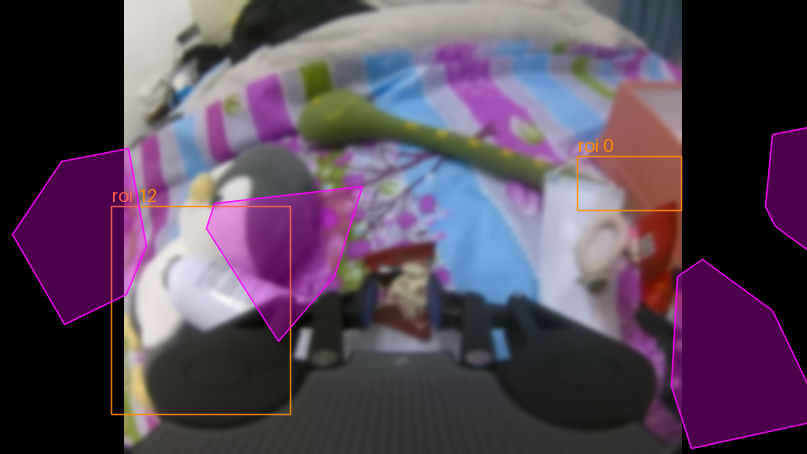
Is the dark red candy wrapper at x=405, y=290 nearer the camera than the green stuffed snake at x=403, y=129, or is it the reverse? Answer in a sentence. The dark red candy wrapper is nearer the lens.
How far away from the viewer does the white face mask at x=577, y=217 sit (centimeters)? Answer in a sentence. I'd say 21.4 centimeters.
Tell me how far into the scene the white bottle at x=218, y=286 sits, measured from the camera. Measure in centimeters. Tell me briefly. Roughly 13.8 centimeters from the viewpoint.
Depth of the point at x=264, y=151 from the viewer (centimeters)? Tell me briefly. Somewhere near 22.0 centimeters.
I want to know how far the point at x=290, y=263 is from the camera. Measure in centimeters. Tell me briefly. Depth: 21.3 centimeters.
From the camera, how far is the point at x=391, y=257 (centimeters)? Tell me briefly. Somewhere near 16.7 centimeters.
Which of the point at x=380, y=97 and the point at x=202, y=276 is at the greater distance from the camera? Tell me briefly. Farther: the point at x=380, y=97
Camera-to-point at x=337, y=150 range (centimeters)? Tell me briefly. 32.9 centimeters from the camera.
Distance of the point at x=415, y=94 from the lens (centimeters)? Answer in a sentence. I'd say 34.5 centimeters.
